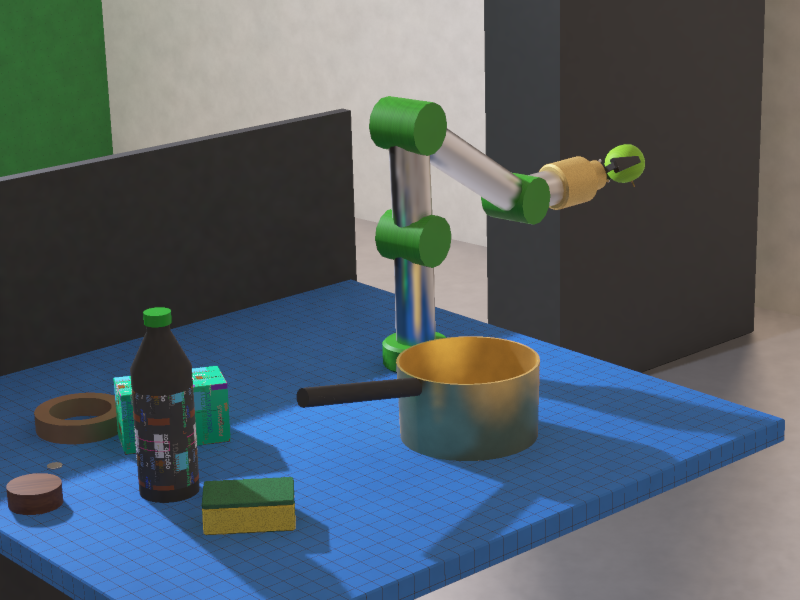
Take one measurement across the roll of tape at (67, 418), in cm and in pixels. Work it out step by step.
Physical size ≈ 9.6 cm
Edges: (35, 421), (115, 415)
Size in the image = √((115 - 35)² + (421 - 415)²) = 80 px
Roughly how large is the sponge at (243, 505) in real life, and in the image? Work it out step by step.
Physical size ≈ 9.8 cm
Edges: (202, 508), (294, 503)
Size in the image = √((294 - 202)² + (508 - 503)²) = 92 px
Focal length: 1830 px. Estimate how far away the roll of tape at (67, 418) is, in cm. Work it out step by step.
Depth = focal length · physical size / size in the image = 1830 · 9.6 / 80 = 219.6 cm
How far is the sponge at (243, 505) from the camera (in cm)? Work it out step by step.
Depth = focal length · physical size / size in the image = 1830 · 9.8 / 92 = 194.9 cm
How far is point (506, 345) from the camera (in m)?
2.232
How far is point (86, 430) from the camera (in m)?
2.197
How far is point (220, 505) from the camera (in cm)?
193.4
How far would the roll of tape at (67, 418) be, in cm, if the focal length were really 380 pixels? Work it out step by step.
Depth = focal length · physical size / size in the image = 380 · 9.6 / 80 = 45.6 cm
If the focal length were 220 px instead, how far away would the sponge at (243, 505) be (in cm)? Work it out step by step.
Depth = focal length · physical size / size in the image = 220 · 9.8 / 92 = 23.4 cm
